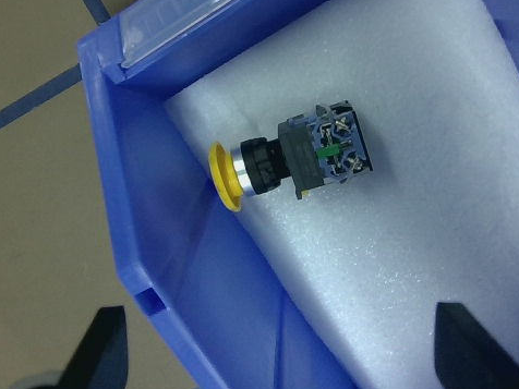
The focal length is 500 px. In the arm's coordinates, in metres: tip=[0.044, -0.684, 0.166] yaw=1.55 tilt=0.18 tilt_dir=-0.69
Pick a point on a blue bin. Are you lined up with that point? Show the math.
Blue bin: at (194, 270)
Where the gripper would land: (285, 179)
Gap right in the picture ≈ -0.038 m
Gap up in the picture ≈ -0.018 m
Picture right, in the arm's axes = (cos(yaw), sin(yaw)) = (cos(1.55), sin(1.55)) = (0.021, 1.000)
Picture up, in the arm's axes = (-sin(yaw), cos(yaw)) = (-1.000, 0.021)
Move = gap right × picture right + gap up × picture up = -0.038 × (0.021, 1.000) + (-0.018) × (-1.000, 0.021) = (0.017, -0.038) m
New position = tip + move = (0.044, -0.684) + (0.017, -0.038) = (0.061, -0.722) m
Length of the move = √(0.017² + (-0.038)²) = 0.042 m
Lined up (within 0.02 m)? 0.042 ≥ 0.02, so no
